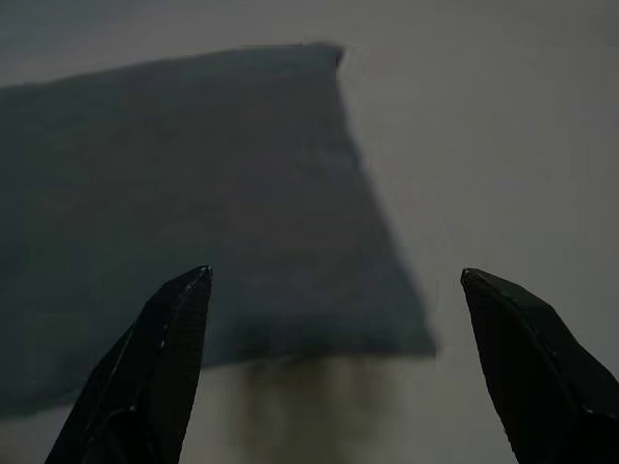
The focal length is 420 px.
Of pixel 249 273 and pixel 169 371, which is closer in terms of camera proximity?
pixel 169 371

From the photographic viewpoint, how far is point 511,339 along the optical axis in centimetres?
8.6

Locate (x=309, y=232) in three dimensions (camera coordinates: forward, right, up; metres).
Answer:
(0.252, 0.000, 0.000)

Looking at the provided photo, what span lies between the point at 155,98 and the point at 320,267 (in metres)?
0.193

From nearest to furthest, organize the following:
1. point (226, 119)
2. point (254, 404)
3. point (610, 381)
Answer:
point (610, 381), point (254, 404), point (226, 119)

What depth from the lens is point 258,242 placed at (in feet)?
0.806

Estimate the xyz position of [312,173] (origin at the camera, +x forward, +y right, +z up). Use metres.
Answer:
(0.283, 0.002, 0.040)

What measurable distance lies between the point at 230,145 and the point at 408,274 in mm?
149

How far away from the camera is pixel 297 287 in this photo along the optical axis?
0.235 meters

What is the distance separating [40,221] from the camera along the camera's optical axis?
0.822 ft

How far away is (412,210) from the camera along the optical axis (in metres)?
0.292

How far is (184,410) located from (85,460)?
25 millimetres

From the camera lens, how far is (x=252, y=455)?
0.688 feet

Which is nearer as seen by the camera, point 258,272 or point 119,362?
point 119,362

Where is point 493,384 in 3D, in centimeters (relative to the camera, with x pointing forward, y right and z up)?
(9.4, 4.1, -3.4)

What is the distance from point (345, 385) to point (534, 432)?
0.156 metres

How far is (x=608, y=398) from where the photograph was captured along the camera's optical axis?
6.7 cm

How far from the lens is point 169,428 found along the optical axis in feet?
0.250

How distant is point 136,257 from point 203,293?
0.497 feet

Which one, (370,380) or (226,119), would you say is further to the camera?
(226,119)

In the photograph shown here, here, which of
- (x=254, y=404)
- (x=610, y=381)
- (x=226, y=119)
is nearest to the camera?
(x=610, y=381)

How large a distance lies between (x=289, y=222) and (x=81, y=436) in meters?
0.198

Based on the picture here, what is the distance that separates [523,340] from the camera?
0.082m
